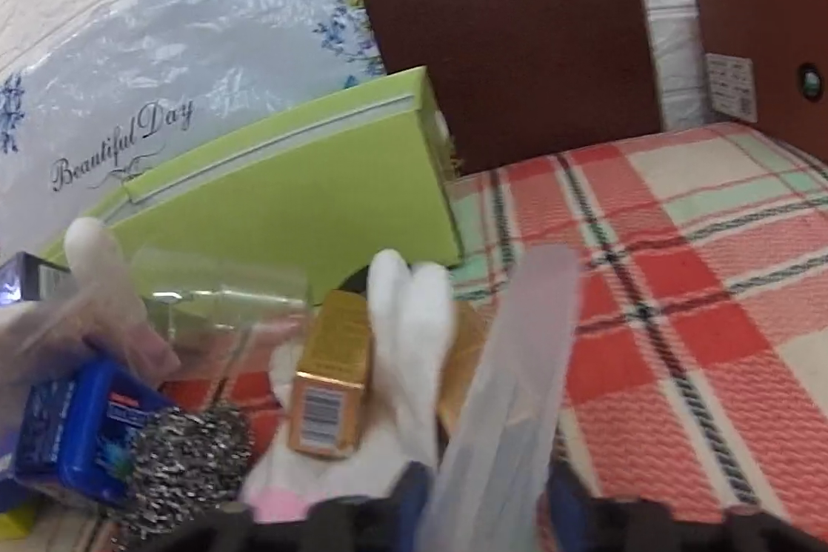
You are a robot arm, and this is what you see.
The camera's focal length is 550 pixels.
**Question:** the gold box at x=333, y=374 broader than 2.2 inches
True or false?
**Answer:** False

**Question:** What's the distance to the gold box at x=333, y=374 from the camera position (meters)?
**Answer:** 0.181 meters

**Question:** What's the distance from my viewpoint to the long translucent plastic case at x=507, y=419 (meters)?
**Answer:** 0.141 meters

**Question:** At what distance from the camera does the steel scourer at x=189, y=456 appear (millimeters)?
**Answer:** 171 millimeters

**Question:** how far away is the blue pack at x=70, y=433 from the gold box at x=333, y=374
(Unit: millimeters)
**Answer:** 109 millimeters

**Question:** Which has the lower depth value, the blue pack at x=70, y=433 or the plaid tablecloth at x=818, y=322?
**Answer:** The blue pack

